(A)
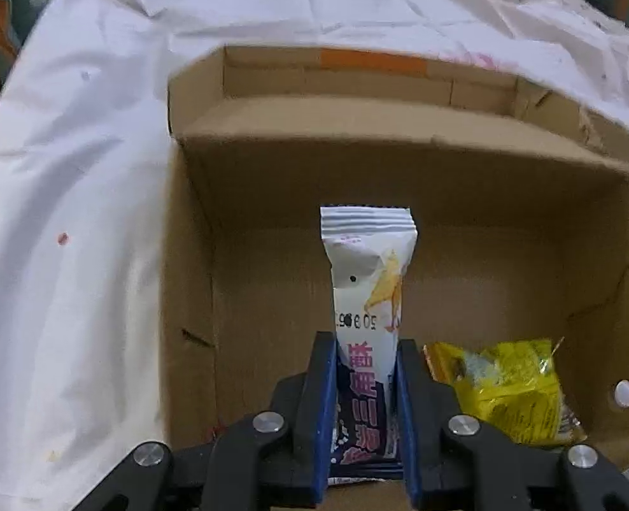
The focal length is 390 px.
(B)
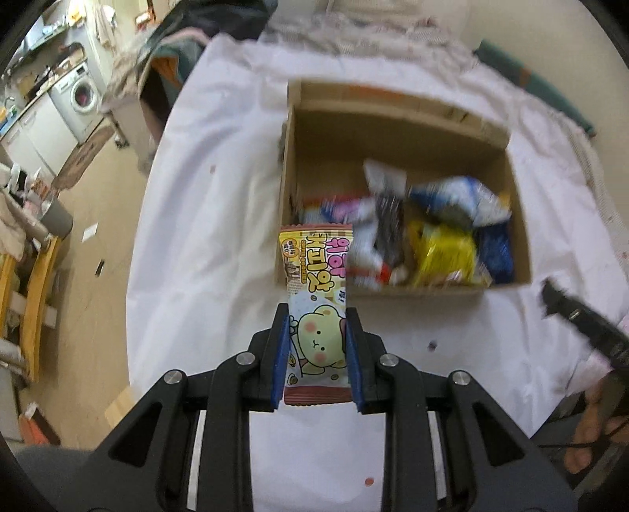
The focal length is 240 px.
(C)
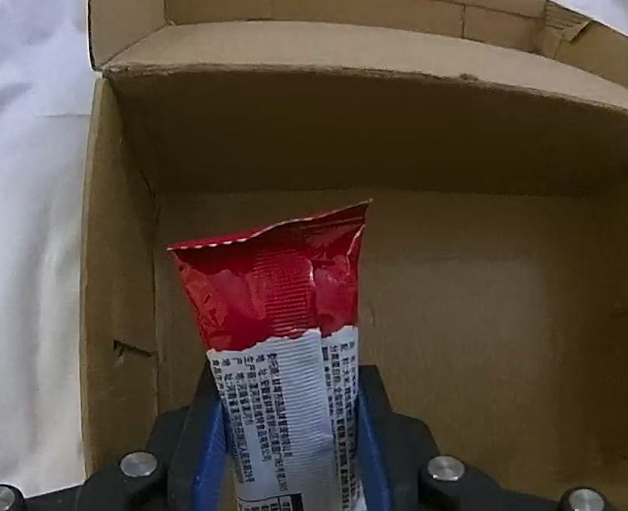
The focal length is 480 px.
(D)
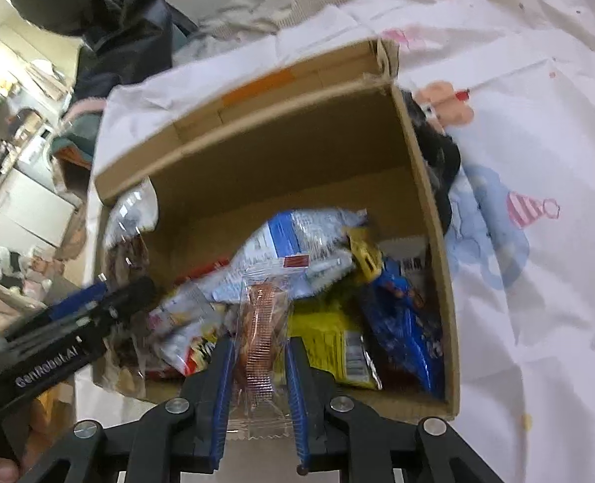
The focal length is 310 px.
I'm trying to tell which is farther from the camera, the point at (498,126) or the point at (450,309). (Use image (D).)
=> point at (498,126)
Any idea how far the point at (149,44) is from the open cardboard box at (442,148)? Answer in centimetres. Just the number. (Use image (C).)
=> 13.2
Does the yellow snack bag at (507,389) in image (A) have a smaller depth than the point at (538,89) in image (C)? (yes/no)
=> No
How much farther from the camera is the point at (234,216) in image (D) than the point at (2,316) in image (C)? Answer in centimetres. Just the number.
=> 9.1
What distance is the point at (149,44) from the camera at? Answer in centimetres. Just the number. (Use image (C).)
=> 16.7
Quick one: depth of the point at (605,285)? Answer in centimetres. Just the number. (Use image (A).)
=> 22.5
